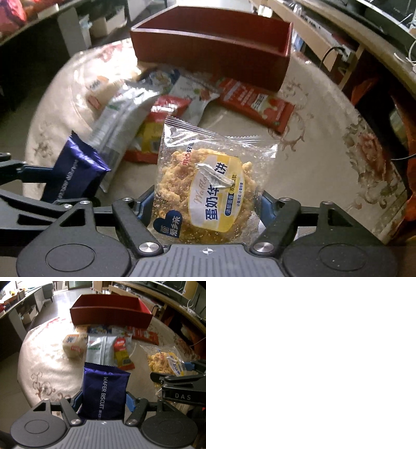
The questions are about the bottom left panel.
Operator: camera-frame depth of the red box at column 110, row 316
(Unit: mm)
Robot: 273 millimetres
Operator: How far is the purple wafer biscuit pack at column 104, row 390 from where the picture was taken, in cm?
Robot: 12.7 centimetres
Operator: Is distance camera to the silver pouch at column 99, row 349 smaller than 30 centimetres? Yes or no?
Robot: Yes
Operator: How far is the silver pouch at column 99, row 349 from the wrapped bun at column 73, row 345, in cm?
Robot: 5.7 centimetres
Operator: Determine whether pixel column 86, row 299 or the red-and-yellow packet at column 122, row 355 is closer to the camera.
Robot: The red-and-yellow packet at column 122, row 355
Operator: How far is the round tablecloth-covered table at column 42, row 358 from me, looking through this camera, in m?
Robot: 0.226 metres
